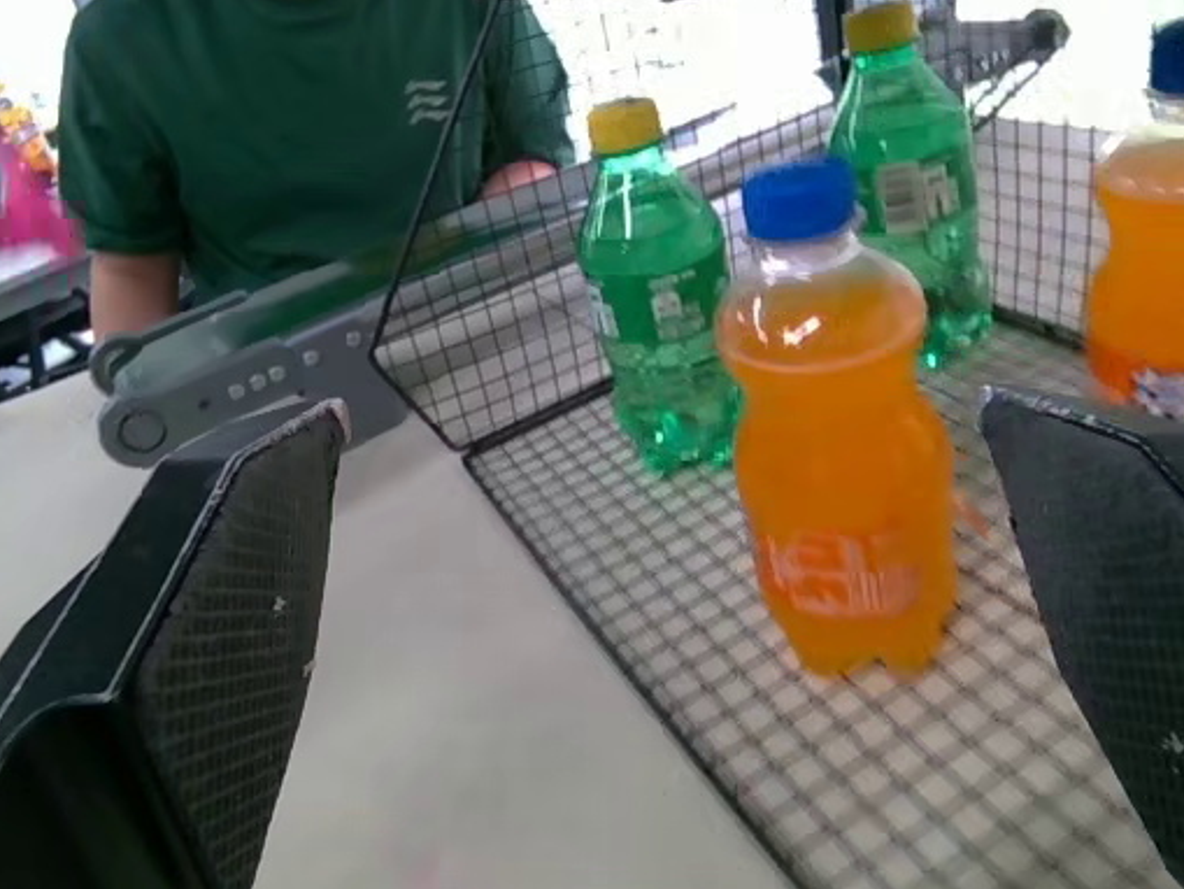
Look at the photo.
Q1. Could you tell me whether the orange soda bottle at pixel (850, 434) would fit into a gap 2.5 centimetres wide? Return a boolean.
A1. False

